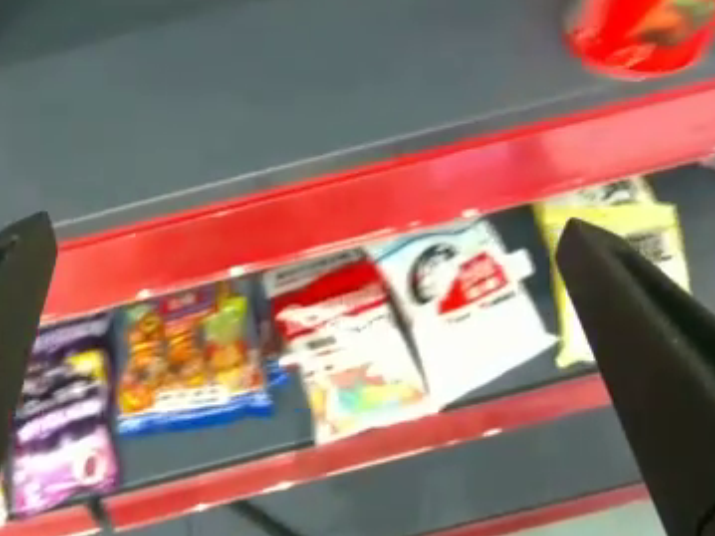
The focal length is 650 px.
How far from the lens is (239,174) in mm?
306

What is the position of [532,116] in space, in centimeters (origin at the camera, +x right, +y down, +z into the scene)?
(8.3, -7.2, 32.4)

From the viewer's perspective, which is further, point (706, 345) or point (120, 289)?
point (120, 289)

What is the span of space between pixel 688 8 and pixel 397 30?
135mm

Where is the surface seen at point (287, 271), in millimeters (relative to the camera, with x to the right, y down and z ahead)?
(-78, 5, 725)

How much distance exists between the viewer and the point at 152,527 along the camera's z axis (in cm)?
97.2

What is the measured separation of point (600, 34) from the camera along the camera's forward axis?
12.82 inches

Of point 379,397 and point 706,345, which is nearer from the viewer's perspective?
point 706,345

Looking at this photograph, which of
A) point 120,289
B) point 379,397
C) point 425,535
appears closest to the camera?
point 120,289

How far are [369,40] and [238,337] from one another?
399 mm

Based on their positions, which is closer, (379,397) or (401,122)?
(401,122)

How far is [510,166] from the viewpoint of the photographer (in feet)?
1.08

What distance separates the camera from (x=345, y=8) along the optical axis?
375mm

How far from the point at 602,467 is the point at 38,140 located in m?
0.96

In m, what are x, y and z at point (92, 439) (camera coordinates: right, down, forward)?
(-0.269, 0.176, 0.631)

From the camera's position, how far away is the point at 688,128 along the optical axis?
1.122 feet

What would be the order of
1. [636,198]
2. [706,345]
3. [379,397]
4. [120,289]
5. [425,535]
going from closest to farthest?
[706,345], [120,289], [379,397], [636,198], [425,535]

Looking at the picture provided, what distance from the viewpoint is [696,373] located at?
96 millimetres

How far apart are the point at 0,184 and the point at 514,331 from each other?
51.9 cm

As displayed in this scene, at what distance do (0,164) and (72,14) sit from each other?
0.419 ft

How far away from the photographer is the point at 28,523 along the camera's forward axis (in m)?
0.60

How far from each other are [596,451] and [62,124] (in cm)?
94.8

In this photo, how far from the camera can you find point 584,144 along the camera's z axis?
334 mm
